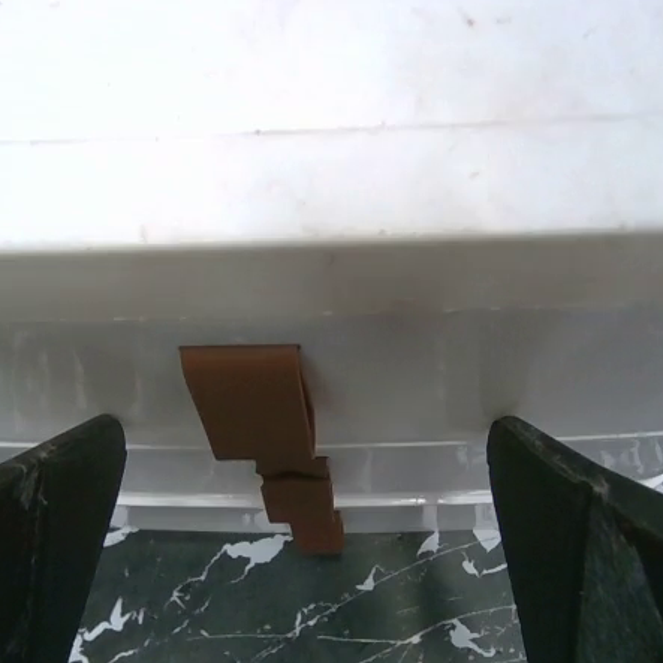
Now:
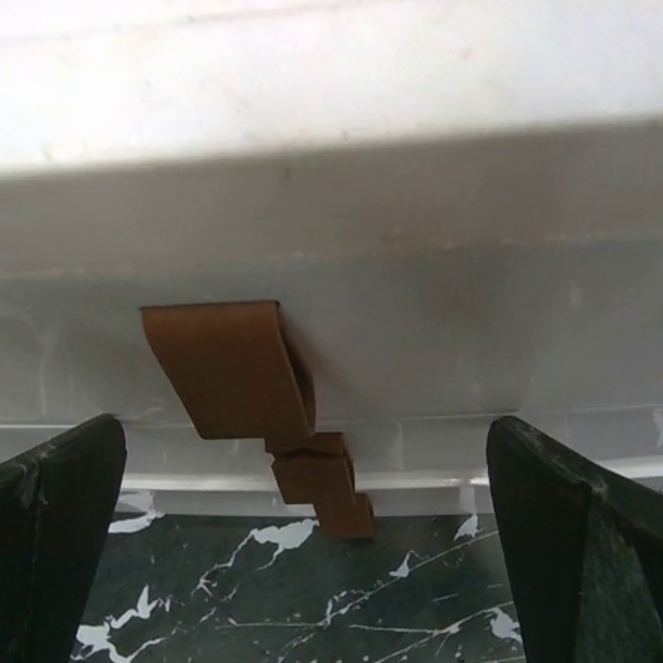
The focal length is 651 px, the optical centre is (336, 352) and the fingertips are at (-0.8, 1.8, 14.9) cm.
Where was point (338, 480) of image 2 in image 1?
[320, 498]
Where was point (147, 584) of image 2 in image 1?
[121, 597]
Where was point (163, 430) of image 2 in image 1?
[149, 451]
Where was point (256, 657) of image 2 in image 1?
out of view
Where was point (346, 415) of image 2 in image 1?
[338, 440]
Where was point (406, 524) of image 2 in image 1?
[372, 540]
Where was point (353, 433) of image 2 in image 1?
[335, 458]
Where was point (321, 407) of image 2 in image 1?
[319, 434]
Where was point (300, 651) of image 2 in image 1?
[269, 662]
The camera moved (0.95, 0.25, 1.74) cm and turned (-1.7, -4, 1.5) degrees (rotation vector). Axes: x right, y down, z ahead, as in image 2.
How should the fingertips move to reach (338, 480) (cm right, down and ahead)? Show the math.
In image 1: (320, 498)
Lens distortion: small
Without the rotation = (320, 498) rotated by (1.7, 4, -1.5) degrees = (369, 478)
Shift in x = 369 - 338 = 31 px
Pixels from centre = 369 - 336 = 33 px
Depth = (focal length · move right - pixels from centre · move ahead) / shift = (651 · 0.95 - 33 · 1.74) / 31 = (618.45 - 57.42) / 31 = 561.03 / 31 = 18.1 cm
Right of the camera = (x - centre x) · depth / focal length = (338 - 336) · 18.1 / 651 = 0.1 cm
Down from the camera = (y - centre y) · depth / focal length = (480 - 352) · 18.1 / 651 = 3.6 cm
Offset = (right, down, depth) - fingertips = (0.1, 3.6, 18.1) - (-0.8, 1.8, 14.9) = (0.9, 1.8, 3.2) cm
Between the fingers? no
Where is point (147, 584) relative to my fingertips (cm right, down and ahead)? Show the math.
In image 1: (121, 597)
Lens distortion: small
Without the rotation = (121, 597) rotated by (1.7, 4, -1.5) degrees = (178, 575)
Shift in x = 178 - 147 = 31 px
Pixels from centre = 178 - 336 = -158 px
Depth = (focal length · move right - pixels from centre · move ahead) / shift = (651 · 0.95 - (-158) · 1.74) / 31 = (618.45 - (-274.92)) / 31 = 893.37 / 31 = 28.8 cm
Right of the camera = (x - centre x) · depth / focal length = (147 - 336) · 28.8 / 651 = -8.4 cm
Down from the camera = (y - centre y) · depth / focal length = (584 - 352) · 28.8 / 651 = 10.3 cm
Offset = (right, down, depth) - fingertips = (-8.4, 10.3, 28.8) - (-0.8, 1.8, 14.9) = (-7.6, 8.5, 13.9) cm
Between the fingers? no
